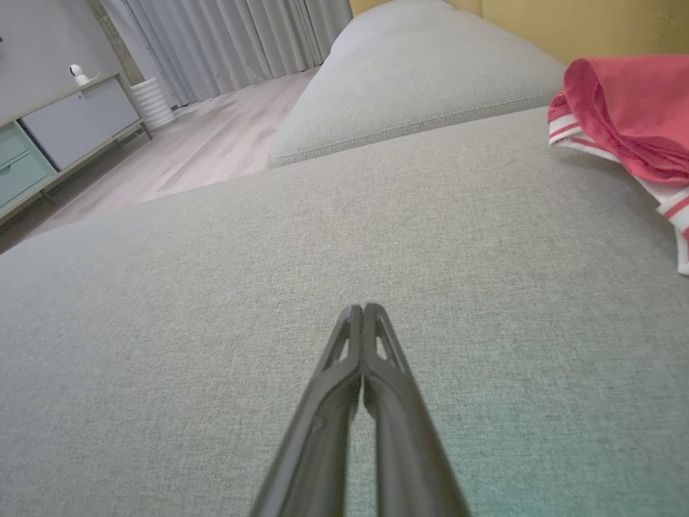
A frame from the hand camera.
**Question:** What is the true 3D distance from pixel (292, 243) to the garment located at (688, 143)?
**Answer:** 239 mm

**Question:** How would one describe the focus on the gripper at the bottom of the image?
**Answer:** Blurred towards the bottom edge

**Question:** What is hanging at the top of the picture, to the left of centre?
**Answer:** A grey curtain

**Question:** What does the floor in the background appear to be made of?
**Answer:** Wood or wood-look planks

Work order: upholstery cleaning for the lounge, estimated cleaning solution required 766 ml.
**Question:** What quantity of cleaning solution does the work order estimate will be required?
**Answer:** The work order estimates that 766 ml of cleaning solution will be required.

